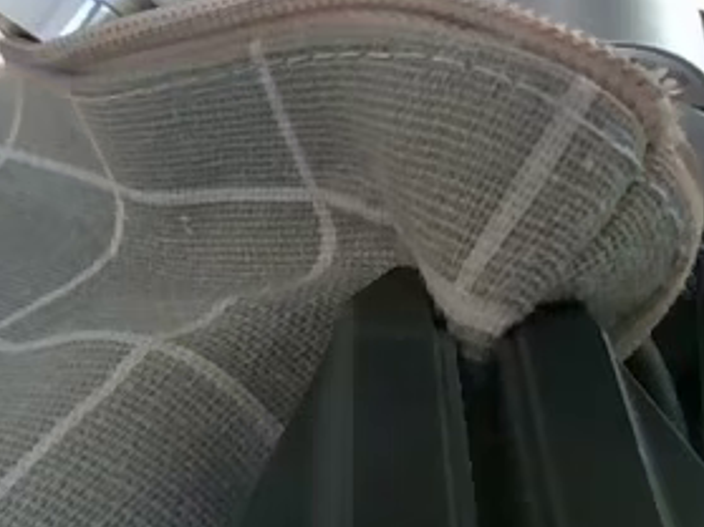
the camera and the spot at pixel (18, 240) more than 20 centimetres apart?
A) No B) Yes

A)

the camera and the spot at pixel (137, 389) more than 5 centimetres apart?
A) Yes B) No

A)

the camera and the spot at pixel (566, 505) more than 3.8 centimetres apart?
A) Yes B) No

A)

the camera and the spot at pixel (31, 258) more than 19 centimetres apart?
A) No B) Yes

A)

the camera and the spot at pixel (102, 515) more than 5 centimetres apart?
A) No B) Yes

B)

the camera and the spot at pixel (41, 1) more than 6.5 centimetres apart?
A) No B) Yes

B)

